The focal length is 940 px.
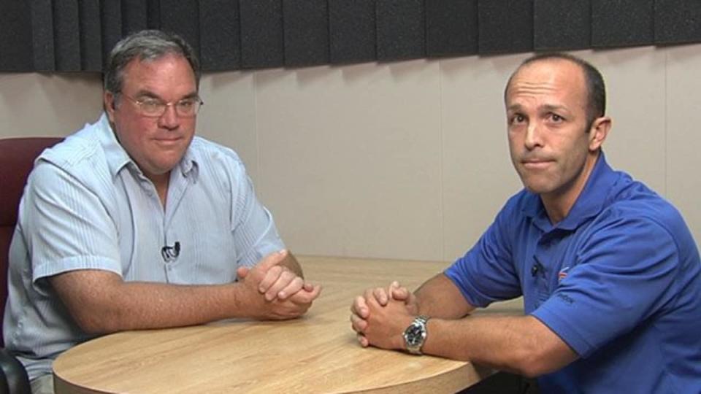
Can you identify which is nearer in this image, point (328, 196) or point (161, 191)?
point (161, 191)

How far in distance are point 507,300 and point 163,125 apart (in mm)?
954

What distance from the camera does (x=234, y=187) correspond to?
252 centimetres

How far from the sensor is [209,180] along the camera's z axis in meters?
2.49

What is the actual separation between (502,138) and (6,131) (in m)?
1.99

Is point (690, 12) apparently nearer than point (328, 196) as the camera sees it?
Yes

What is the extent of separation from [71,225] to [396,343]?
2.68 feet

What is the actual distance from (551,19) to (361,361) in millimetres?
1815

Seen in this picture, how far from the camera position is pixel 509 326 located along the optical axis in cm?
177

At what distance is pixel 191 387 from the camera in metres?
1.65

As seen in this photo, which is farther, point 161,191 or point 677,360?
point 161,191

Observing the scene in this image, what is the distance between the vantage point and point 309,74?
3820 millimetres

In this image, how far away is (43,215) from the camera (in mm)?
2197

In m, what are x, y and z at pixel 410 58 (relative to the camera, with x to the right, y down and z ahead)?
(0.23, -0.53, 3.55)

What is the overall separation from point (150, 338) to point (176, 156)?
1.75ft

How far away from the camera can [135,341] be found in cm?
199

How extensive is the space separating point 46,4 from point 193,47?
62 centimetres

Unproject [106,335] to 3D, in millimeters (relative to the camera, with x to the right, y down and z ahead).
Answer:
(-536, 306, 2066)

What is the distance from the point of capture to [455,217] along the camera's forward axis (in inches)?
139

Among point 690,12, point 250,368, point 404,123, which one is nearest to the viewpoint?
point 250,368

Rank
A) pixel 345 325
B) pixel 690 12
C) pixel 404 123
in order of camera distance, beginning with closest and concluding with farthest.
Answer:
1. pixel 345 325
2. pixel 690 12
3. pixel 404 123

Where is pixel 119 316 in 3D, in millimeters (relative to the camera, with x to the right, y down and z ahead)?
(-506, 261, 2057)

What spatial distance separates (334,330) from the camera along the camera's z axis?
205 cm
